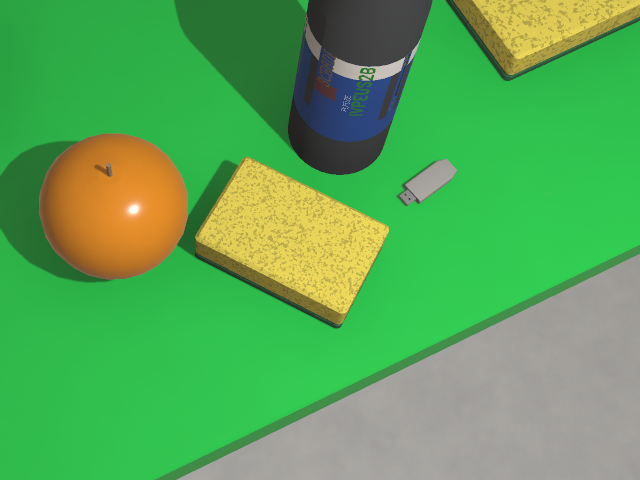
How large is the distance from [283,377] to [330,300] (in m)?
0.050

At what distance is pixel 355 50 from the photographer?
1.662ft

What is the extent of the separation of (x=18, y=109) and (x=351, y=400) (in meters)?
0.963

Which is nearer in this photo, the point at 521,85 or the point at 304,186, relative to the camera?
the point at 304,186

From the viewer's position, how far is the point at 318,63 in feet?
1.747

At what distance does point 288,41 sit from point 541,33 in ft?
0.519

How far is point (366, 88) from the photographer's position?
1.758ft

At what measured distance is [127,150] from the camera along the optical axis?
1.753 feet

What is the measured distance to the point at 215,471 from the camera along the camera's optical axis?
1435 millimetres

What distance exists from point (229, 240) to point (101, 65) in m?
0.152

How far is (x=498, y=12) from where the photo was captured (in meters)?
0.650

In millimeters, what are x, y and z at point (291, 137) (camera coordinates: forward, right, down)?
(621, -17, -61)

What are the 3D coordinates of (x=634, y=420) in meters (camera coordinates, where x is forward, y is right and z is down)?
(1.535, 0.465, 0.267)

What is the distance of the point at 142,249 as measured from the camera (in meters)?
0.532

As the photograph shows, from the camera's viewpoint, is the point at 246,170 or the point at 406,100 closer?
the point at 246,170

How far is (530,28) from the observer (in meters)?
0.648

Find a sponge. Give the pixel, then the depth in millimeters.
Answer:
[290,241], 570 millimeters

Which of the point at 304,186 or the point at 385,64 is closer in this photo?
the point at 385,64
